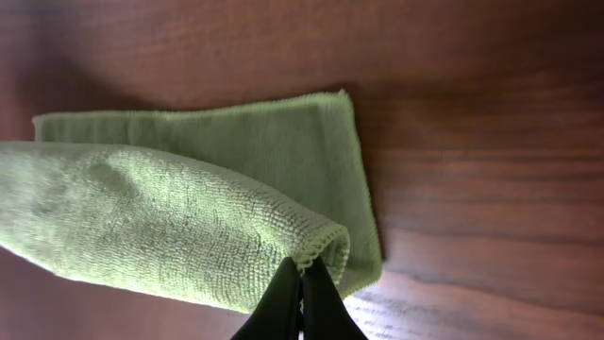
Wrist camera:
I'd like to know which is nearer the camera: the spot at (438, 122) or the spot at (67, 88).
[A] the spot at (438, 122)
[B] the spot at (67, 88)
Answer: [A]
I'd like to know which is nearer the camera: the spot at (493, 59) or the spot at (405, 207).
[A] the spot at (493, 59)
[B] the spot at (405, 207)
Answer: [A]
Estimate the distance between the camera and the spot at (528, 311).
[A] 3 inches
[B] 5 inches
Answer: [B]
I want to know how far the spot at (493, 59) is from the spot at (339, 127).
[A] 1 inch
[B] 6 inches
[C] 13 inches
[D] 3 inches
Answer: [D]
